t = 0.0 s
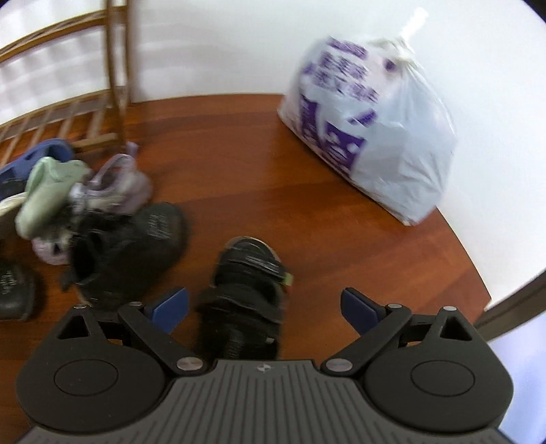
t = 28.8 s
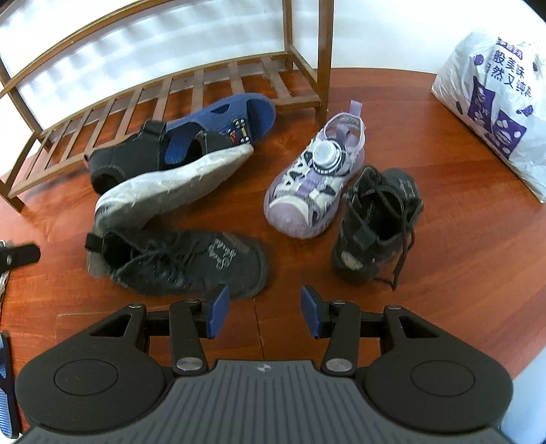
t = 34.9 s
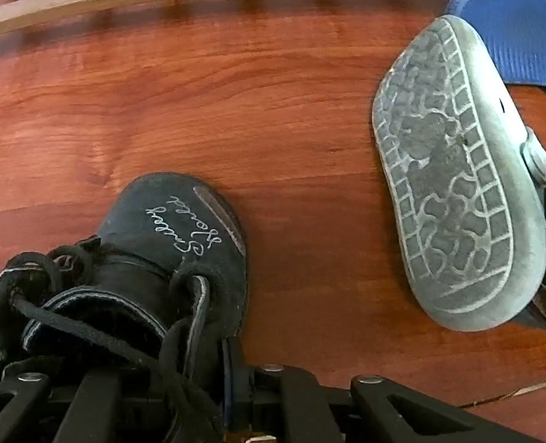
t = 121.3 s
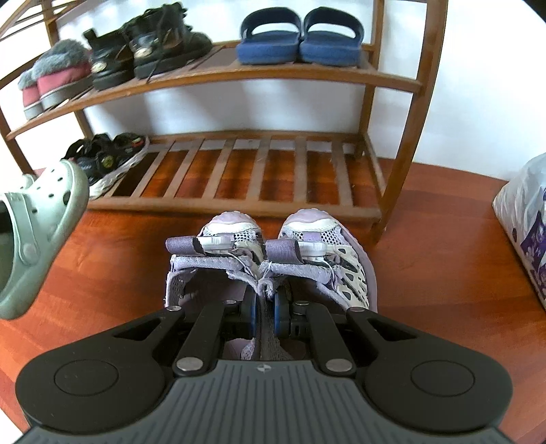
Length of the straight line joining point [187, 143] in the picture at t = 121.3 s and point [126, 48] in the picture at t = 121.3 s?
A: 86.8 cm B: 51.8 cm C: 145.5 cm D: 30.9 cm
D: 30.9 cm
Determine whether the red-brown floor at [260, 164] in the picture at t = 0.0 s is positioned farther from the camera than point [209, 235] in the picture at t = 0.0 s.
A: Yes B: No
A: Yes
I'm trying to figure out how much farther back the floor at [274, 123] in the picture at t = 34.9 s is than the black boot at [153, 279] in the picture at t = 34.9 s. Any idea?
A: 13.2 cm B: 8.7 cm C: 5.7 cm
A: 13.2 cm
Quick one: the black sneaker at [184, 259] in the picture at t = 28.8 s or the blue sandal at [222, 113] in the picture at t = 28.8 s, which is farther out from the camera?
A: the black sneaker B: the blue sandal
B: the blue sandal
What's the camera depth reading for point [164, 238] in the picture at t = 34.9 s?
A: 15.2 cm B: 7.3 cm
A: 15.2 cm
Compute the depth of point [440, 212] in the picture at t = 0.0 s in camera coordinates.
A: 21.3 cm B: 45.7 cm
B: 45.7 cm
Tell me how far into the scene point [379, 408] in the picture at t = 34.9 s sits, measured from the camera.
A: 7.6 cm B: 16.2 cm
A: 7.6 cm
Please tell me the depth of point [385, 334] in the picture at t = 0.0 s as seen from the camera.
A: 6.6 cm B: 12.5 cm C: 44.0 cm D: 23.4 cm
A: 6.6 cm
